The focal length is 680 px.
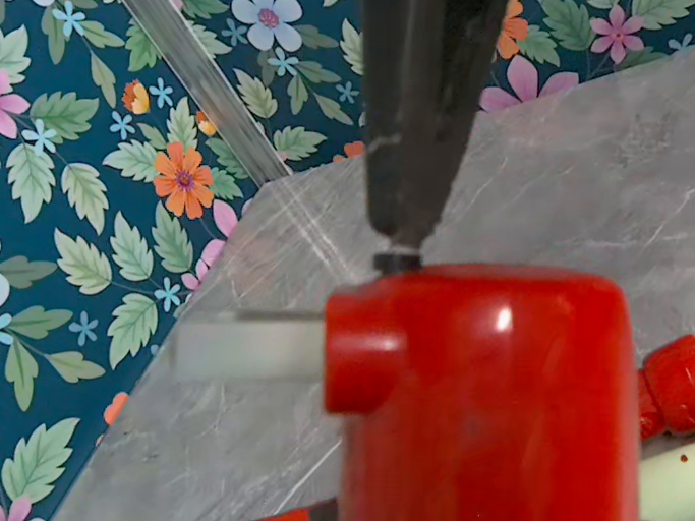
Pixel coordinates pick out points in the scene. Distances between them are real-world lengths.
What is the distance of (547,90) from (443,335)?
0.738m

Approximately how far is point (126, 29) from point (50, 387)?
379mm

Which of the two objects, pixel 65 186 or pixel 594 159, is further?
pixel 65 186

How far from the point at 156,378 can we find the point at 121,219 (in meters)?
0.163

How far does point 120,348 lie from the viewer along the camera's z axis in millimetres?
780

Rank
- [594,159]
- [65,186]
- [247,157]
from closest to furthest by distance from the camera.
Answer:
1. [594,159]
2. [65,186]
3. [247,157]

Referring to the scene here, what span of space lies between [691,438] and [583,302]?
33.8 centimetres

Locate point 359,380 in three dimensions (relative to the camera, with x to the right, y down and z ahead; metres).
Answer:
(0.002, 0.011, 0.074)

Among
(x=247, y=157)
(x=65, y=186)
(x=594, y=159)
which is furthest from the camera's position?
(x=247, y=157)

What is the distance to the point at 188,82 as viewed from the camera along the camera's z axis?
35.41 inches

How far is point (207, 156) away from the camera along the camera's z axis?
2.986 ft

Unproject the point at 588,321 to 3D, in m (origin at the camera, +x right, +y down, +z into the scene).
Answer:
(0.026, 0.006, 0.070)

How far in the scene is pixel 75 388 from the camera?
73.6 centimetres

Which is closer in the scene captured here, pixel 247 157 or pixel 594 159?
pixel 594 159

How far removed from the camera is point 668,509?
320 mm

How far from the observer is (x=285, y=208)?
896 millimetres

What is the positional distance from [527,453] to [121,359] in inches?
29.51

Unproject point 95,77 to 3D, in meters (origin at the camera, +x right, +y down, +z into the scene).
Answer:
(-0.262, -0.190, 0.801)

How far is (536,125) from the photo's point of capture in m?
0.695

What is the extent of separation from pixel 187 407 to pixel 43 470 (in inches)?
5.01

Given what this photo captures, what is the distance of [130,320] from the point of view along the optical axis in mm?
791

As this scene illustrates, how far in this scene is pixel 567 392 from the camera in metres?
0.069
